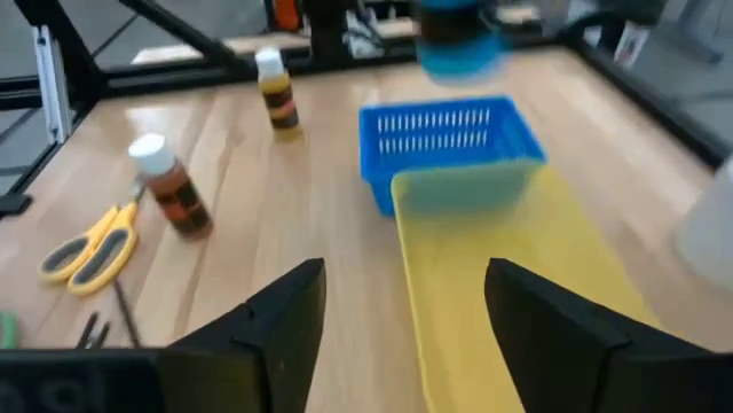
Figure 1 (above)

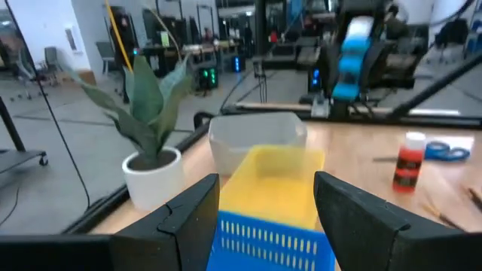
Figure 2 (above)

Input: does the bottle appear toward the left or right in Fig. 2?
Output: Right
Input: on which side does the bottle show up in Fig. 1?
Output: Left
